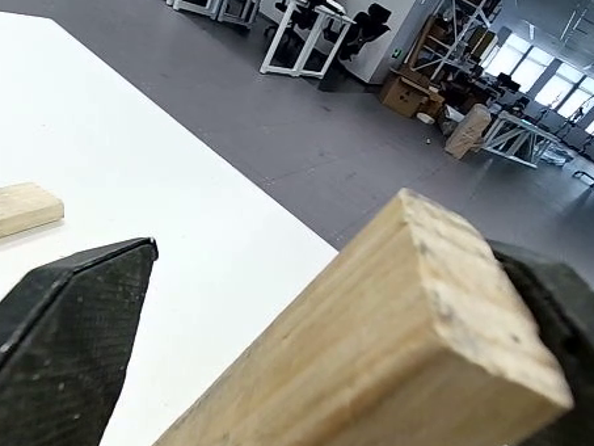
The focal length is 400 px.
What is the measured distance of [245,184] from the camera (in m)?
0.53

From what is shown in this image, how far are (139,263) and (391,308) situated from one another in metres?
0.06

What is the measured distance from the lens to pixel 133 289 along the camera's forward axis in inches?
3.49

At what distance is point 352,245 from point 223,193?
0.43 m

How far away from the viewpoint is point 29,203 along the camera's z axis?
12.00 inches

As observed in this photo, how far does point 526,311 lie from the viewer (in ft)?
0.18

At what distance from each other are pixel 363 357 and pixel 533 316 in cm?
2.5

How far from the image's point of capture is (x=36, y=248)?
0.31 m

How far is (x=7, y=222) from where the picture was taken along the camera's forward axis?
286 mm

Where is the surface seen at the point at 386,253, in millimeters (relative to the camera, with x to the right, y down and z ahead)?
(13, 5, 59)

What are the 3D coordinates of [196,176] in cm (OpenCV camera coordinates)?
(-12.6, -5.8, 49.7)

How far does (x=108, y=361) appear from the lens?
0.253ft

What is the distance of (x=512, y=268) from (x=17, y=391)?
74mm

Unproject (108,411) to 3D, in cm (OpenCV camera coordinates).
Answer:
(-3.7, 3.7, 7.9)

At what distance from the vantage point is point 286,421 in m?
0.05

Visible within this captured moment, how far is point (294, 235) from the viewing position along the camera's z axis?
49.0cm

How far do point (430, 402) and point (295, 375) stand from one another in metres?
0.02
